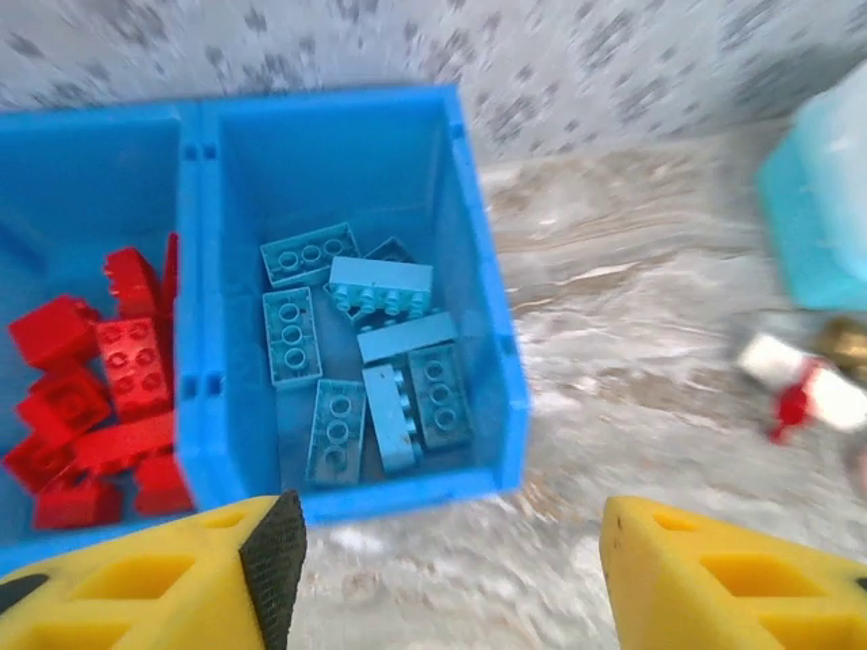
### If your backpack had only a little room left, which would be easier to squeeze in: the red lego seen at [56, 332] or the blue bin seen at [377, 161]? Answer in JSON.
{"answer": "the red lego"}

### If the light blue brick seen at [290, 325] were slid straight up to the top edge of the photo, would it still be in the left half? Answer in JSON.
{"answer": "yes"}

### Suppose two copies of the light blue brick seen at [290, 325] slid sideways at the same speed in opposite directions. Which way, right or left, is the one that exits the photo first going? Answer in JSON.
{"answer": "left"}

### Claim one: the blue bin seen at [377, 161] is longer than the red lego seen at [56, 332]. Claim two: the blue bin seen at [377, 161] is shorter than the red lego seen at [56, 332]. Which one can be rejected, claim two or claim one? Answer in JSON.
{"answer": "claim two"}

### Suppose the picture is rotated 270 degrees clockwise. Is the red lego seen at [56, 332] then in the bottom or top half? Answer in JSON.
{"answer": "bottom"}

